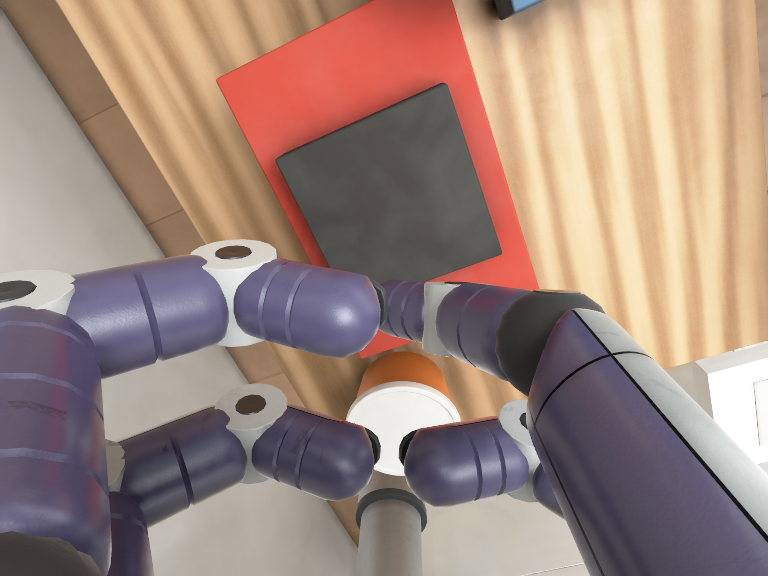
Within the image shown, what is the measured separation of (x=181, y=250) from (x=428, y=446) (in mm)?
1328

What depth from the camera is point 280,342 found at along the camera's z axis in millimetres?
129

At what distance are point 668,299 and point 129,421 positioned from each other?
1.072m

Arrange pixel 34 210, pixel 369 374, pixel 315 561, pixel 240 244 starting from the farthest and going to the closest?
pixel 315 561, pixel 34 210, pixel 369 374, pixel 240 244

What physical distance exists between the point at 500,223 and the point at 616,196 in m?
0.147

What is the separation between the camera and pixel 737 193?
1.297 feet

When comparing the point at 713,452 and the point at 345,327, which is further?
the point at 345,327

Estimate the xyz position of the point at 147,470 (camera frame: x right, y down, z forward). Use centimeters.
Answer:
(-7.2, 5.6, 13.6)

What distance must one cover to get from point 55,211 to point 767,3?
1669 millimetres

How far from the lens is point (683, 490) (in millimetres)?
61

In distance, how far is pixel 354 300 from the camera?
0.120m

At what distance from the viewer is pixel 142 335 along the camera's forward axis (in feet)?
0.374

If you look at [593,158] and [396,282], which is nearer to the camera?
[396,282]

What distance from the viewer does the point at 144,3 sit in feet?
1.159

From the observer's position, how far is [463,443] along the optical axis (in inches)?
5.88

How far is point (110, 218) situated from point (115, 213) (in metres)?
0.029

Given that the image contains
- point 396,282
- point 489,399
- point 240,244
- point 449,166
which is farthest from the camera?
point 489,399

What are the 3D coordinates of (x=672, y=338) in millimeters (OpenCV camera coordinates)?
(299, 52, 461)

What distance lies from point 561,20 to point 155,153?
36.0cm

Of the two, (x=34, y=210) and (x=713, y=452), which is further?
(x=34, y=210)

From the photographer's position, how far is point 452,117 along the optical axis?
0.277 m

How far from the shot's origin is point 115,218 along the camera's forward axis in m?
1.185

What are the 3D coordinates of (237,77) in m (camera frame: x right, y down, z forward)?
(-0.097, -0.140, 0.295)
